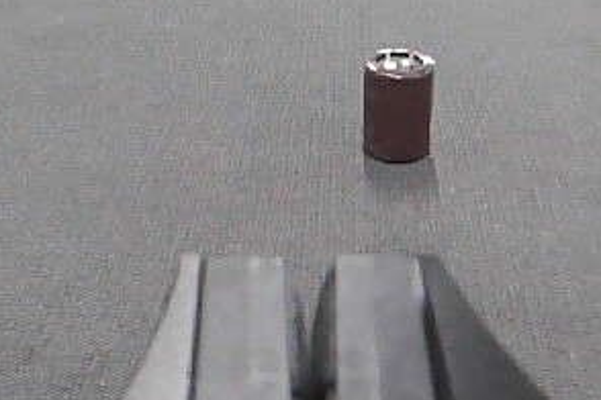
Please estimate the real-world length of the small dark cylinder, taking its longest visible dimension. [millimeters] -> 48
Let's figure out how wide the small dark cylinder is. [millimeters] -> 28
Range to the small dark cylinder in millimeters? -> 417
